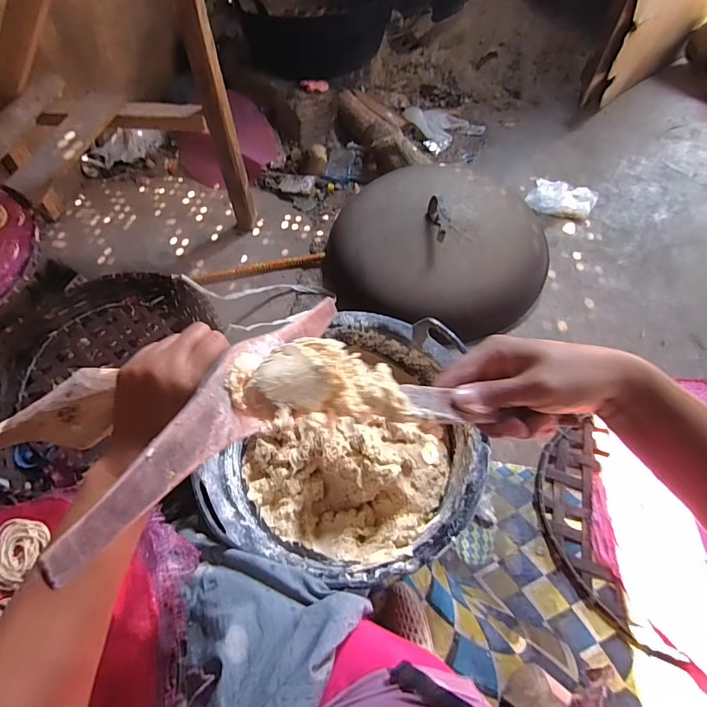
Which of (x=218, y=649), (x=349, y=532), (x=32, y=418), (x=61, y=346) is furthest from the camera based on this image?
(x=61, y=346)

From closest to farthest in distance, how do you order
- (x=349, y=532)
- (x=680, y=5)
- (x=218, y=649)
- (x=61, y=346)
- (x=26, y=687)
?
(x=26, y=687)
(x=218, y=649)
(x=349, y=532)
(x=61, y=346)
(x=680, y=5)

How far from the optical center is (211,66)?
750 mm

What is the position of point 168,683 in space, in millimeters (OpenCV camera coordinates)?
(-169, 293, 394)

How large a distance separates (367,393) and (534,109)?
1517mm

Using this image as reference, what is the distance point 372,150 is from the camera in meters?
1.243

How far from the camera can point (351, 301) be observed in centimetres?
94.3

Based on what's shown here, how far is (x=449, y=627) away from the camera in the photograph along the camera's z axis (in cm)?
65.6

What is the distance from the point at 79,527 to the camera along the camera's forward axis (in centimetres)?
19.8

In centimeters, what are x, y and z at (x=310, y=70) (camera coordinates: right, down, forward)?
(-15.8, -103.1, 138.9)

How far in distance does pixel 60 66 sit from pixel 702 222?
185.4 centimetres

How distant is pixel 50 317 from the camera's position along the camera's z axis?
2.607 feet

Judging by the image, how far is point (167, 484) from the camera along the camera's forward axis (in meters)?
0.243

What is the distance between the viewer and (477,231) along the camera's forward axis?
90.4cm

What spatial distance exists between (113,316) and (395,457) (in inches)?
25.30

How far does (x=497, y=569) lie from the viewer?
700 mm

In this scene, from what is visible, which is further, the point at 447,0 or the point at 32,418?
the point at 447,0

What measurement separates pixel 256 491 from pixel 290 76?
1422 mm

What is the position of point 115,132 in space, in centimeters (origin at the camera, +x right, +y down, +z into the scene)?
(-78.3, -72.8, 121.8)

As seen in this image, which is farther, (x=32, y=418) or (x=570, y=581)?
(x=570, y=581)

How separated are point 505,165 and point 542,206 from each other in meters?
0.250

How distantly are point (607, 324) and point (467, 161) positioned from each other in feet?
2.215
